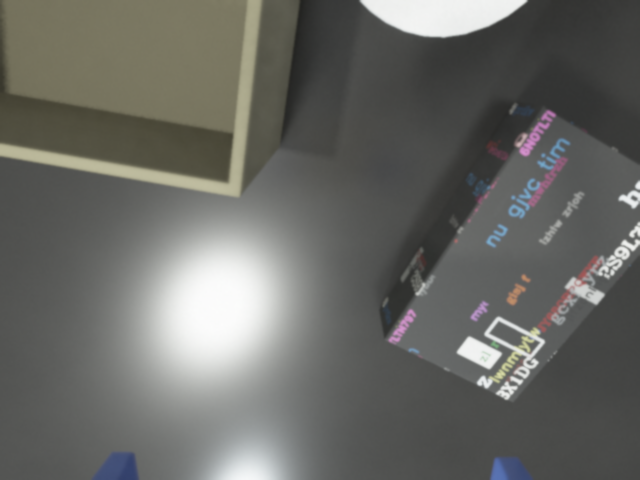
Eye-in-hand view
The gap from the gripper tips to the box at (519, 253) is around 12.4 cm.
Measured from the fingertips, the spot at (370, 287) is 13.0 cm away.
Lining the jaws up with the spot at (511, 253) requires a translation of 7.5 cm to the right and 0.6 cm up.
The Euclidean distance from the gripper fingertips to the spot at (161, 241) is 14.8 cm.
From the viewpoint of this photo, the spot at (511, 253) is 17.3 cm away.
